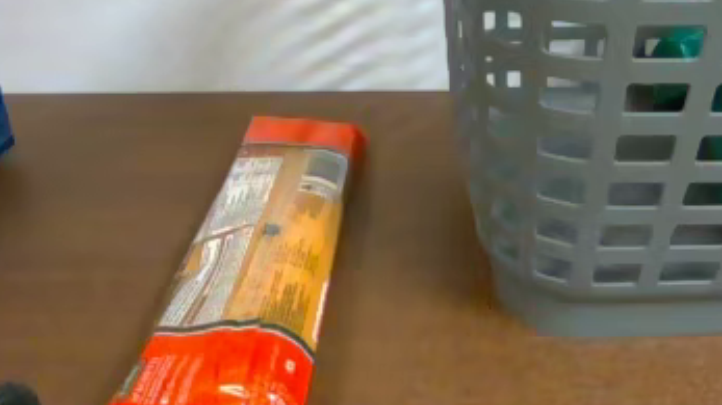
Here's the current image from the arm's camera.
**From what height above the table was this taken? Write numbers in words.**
twenty-five centimetres

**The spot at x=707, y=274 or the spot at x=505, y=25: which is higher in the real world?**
the spot at x=505, y=25

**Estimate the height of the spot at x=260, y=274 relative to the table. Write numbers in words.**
four centimetres

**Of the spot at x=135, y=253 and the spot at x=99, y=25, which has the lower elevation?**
the spot at x=135, y=253

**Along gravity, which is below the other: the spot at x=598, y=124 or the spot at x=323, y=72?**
the spot at x=323, y=72

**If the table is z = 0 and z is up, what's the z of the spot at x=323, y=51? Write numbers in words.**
four centimetres

